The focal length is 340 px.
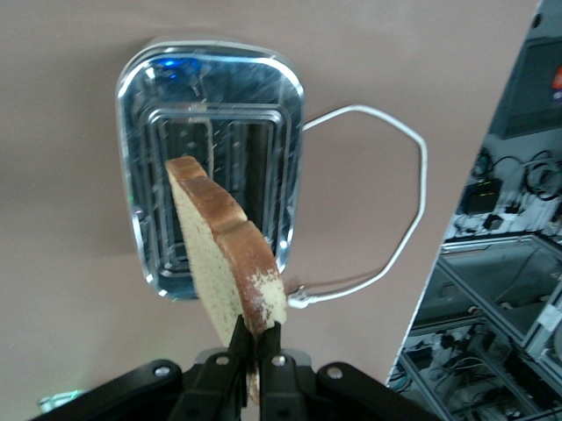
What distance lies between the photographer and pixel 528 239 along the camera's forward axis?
6.203 ft

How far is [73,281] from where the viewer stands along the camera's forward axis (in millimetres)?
508

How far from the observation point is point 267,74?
10.68 inches

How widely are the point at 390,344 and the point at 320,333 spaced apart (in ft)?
0.715

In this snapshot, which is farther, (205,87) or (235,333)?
(205,87)

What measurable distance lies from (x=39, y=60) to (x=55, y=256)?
0.263 metres

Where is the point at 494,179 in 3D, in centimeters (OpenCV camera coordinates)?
(98.7, -15.3, 157.2)

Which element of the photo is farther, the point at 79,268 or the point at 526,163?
the point at 526,163

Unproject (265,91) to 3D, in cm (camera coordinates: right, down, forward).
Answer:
(-1.4, -9.8, 27.7)

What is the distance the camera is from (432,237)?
26.97 inches

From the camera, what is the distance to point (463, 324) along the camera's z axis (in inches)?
84.65

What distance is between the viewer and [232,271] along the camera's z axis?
13.8cm

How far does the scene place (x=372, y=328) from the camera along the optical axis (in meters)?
0.780

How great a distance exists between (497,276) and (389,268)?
1938 millimetres

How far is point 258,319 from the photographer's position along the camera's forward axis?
138 millimetres

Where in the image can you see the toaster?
[210,166]

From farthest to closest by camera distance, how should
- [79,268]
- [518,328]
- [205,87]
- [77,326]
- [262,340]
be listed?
[518,328]
[77,326]
[79,268]
[205,87]
[262,340]

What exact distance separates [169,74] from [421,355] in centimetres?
237.5
